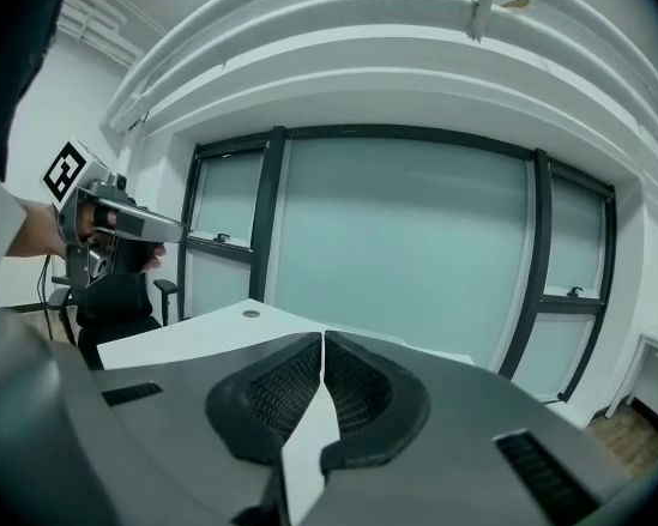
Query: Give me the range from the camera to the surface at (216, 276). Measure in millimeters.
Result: 1409
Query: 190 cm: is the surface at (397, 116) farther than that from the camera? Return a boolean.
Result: False
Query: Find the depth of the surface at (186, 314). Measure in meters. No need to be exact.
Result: 1.57
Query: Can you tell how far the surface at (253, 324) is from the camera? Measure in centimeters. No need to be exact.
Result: 62
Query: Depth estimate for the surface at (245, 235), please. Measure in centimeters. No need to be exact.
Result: 129
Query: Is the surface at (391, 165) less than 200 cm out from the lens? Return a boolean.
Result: True
